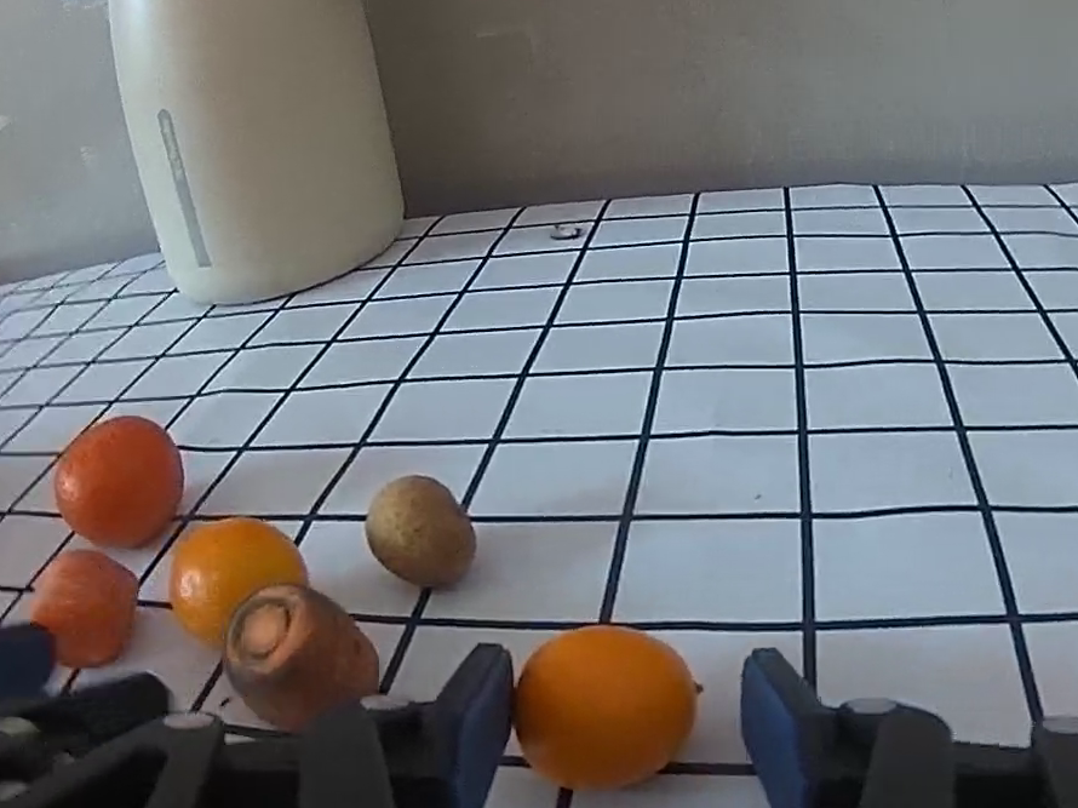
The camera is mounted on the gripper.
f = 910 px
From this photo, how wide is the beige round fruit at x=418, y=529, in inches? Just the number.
1.0

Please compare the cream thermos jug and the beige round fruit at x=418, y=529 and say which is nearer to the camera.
beige round fruit

